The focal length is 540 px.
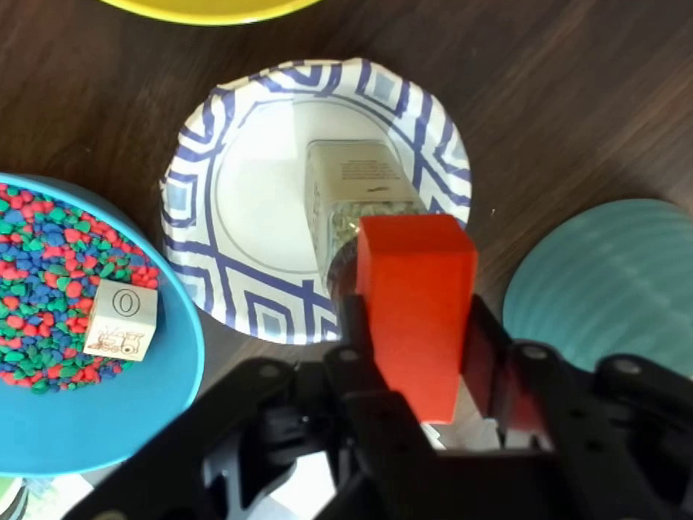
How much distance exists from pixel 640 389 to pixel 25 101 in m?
0.267

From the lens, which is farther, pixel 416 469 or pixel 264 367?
pixel 264 367

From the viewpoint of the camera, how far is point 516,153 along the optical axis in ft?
0.997

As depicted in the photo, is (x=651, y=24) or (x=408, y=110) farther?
(x=651, y=24)

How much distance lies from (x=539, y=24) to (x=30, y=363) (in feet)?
1.060

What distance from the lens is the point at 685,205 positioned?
34.0 centimetres

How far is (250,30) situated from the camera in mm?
247

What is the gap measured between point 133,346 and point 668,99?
1.024 feet

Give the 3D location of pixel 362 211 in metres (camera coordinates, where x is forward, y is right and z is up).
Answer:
(0.209, 0.006, 0.018)

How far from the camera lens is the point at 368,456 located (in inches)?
3.43

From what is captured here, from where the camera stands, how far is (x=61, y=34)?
0.770ft

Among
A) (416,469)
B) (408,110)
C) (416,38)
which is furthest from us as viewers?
(416,38)

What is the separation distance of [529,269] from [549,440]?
10.28 inches

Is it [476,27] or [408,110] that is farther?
[476,27]

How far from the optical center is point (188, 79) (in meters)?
0.254

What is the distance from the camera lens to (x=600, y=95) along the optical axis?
0.292 meters

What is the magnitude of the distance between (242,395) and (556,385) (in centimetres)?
6.4

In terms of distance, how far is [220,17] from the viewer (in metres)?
0.176

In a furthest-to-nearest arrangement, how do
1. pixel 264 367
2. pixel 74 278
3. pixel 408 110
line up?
pixel 74 278
pixel 408 110
pixel 264 367

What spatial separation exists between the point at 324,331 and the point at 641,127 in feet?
0.675

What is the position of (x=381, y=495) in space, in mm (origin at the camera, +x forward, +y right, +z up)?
(78, 5, -34)

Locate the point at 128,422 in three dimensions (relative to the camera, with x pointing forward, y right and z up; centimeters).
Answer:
(29.6, -12.2, -9.1)

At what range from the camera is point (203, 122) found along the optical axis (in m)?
0.225
